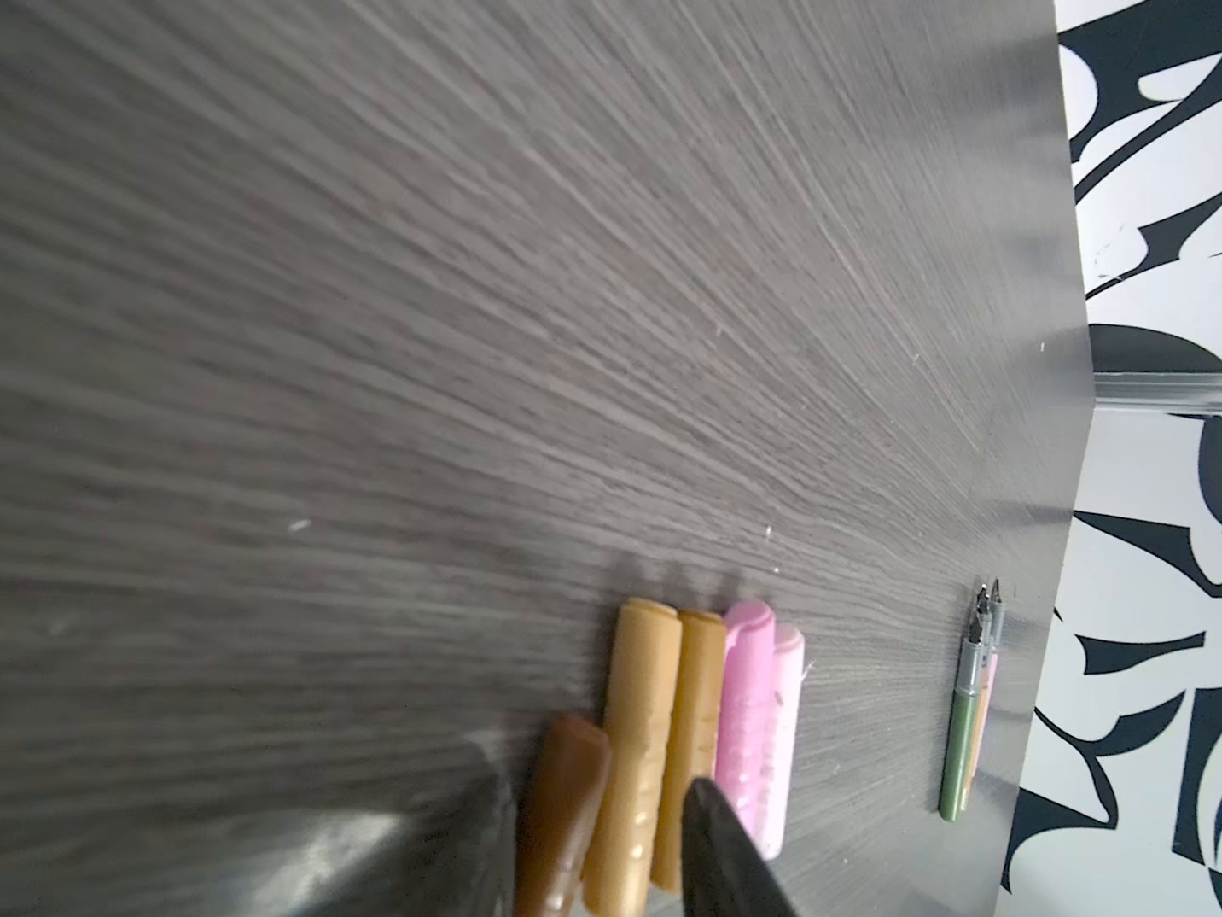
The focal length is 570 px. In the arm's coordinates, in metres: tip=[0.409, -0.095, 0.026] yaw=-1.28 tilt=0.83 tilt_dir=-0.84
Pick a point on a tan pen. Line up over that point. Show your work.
Tan pen: pixel (649, 627)
Where the gripper would land: (571, 807)
Error right in the image: about 0.020 m
Error up in the image: about 0.024 m
Image right, in the arm's axes = (cos(yaw), sin(yaw)) = (cos(-1.28), sin(-1.28)) = (0.287, -0.958)
Image up, in the arm's axes = (-sin(yaw), cos(yaw)) = (0.958, 0.287)
Move = error right * image right + error up * image up = 0.020 * (0.287, -0.958) + 0.024 * (0.958, 0.287) = (0.029, -0.012) m
New position = tip + move = (0.409, -0.095) + (0.029, -0.012) = (0.438, -0.107) m
Distance to move = sqrt(0.029^2 + (-0.012)^2) = 0.031 m
Lined up to begin with (within 0.02 m)? 0.031 >= 0.02, so no
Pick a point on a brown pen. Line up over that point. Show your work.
Brown pen: pixel (575, 756)
Where the gripper would land: (571, 807)
Error right in the image: about 0.002 m
Error up in the image: about 0.007 m
Image right, in the arm's axes = (cos(yaw), sin(yaw)) = (cos(-1.28), sin(-1.28)) = (0.287, -0.958)
Image up, in the arm's axes = (-sin(yaw), cos(yaw)) = (0.958, 0.287)
Move = error right * image right + error up * image up = 0.002 * (0.287, -0.958) + 0.007 * (0.958, 0.287) = (0.007, 0.000) m
New position = tip + move = (0.409, -0.095) + (0.007, 0.000) = (0.416, -0.095) m
Distance to move = sqrt(0.007^2 + 0.000^2) = 0.007 m
Lined up to begin with (within 0.02 m)? 0.007 < 0.02, so yes
